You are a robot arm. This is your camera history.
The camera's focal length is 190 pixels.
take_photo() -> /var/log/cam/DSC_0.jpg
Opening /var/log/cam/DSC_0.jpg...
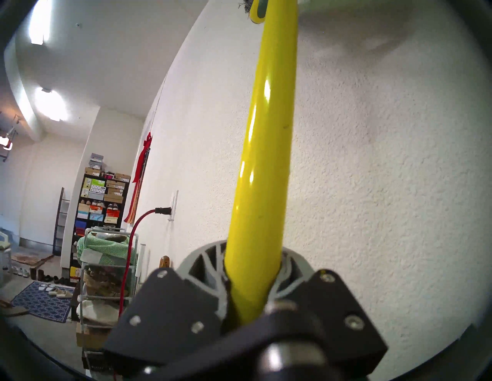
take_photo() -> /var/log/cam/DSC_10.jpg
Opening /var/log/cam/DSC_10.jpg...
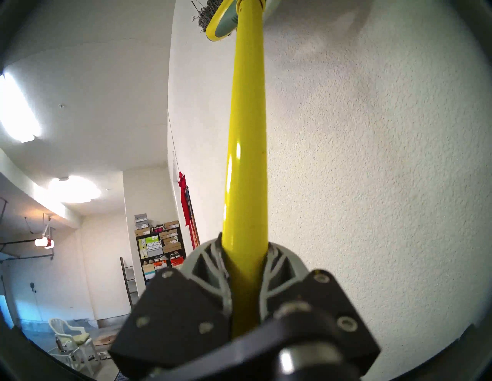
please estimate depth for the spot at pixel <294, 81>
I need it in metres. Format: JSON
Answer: {"estimate_m": 0.339}
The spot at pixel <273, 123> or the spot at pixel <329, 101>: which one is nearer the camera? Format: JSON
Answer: {"estimate": "spot at pixel <329, 101>"}
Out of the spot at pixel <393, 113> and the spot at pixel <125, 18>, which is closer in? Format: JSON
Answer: {"estimate": "spot at pixel <393, 113>"}
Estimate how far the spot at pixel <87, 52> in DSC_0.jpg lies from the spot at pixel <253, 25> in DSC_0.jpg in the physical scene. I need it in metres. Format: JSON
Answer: {"estimate_m": 2.964}
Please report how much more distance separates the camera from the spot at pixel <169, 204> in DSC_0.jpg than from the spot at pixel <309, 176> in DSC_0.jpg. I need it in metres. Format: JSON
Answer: {"estimate_m": 0.510}
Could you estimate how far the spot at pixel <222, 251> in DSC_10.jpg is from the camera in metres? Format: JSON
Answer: {"estimate_m": 0.096}
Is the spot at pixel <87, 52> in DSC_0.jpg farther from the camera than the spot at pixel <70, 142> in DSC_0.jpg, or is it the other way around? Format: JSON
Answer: {"estimate": "spot at pixel <70, 142> in DSC_0.jpg"}
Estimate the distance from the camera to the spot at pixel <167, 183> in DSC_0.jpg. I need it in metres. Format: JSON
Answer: {"estimate_m": 0.874}
